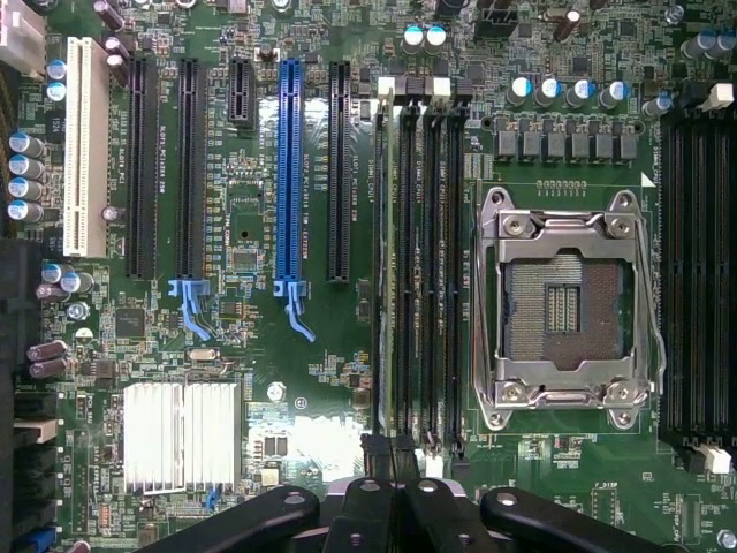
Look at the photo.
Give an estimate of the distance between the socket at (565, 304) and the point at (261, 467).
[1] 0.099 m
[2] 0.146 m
[2]
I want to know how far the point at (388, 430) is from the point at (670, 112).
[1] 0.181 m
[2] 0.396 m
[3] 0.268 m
[1]
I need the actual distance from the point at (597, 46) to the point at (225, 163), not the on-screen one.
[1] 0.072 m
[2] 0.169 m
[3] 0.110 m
[2]
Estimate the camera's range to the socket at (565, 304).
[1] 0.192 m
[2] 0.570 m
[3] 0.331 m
[1]
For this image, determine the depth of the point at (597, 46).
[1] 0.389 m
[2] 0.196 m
[2]
